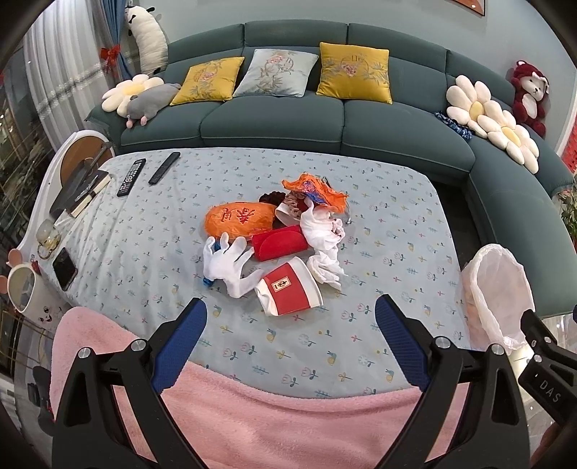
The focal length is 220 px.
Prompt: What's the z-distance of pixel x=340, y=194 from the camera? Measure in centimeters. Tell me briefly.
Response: It's about 42.3 cm away.

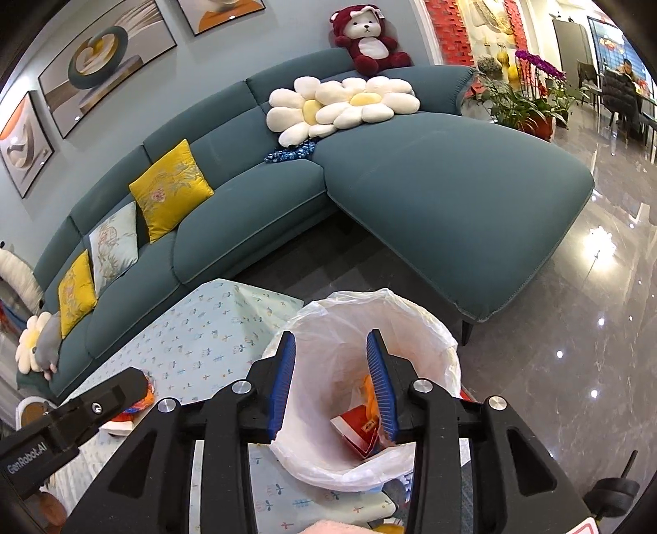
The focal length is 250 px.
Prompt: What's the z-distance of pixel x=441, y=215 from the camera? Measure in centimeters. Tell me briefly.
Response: It's about 50.0 cm away.

